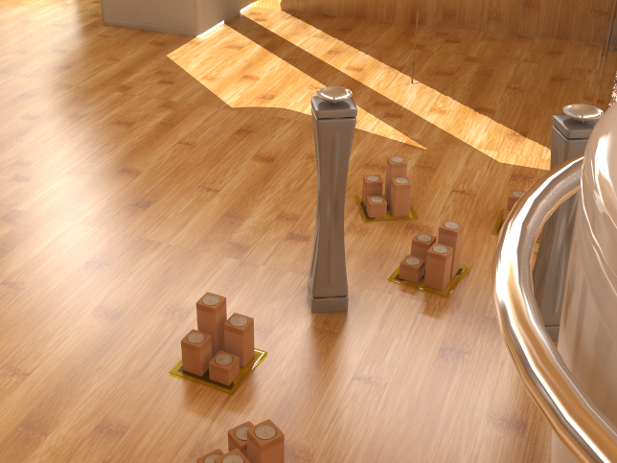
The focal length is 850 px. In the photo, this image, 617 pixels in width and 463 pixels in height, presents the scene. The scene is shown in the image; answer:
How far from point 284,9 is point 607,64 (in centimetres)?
191

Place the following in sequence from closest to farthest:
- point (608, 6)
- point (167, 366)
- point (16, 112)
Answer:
1. point (167, 366)
2. point (16, 112)
3. point (608, 6)

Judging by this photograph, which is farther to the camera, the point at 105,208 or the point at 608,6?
the point at 608,6

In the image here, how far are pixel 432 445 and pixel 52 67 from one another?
2256mm

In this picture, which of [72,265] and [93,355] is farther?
[72,265]

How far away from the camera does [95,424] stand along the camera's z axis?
150cm

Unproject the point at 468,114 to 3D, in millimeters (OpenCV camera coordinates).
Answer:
(513, -376, 2770)

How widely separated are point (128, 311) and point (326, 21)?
220cm

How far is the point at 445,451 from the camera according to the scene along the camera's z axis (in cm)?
147

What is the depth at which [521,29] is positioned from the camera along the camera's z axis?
3065 millimetres

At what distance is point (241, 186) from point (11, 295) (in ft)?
2.36

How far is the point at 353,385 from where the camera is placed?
161 cm

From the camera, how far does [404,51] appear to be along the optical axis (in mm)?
3319

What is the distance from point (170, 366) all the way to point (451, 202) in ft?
3.09

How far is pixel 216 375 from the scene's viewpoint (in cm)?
160

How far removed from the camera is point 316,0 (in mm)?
3743

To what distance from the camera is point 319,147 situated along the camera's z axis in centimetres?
162

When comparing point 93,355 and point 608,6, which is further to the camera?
point 608,6

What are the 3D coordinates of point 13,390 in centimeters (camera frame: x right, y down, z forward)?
(-55, 30, 157)

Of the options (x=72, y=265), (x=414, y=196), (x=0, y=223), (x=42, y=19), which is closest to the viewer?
(x=72, y=265)

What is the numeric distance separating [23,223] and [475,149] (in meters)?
1.31

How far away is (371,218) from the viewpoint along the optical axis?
2.16 meters

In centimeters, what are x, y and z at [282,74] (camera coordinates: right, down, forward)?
(-10, -57, 309)
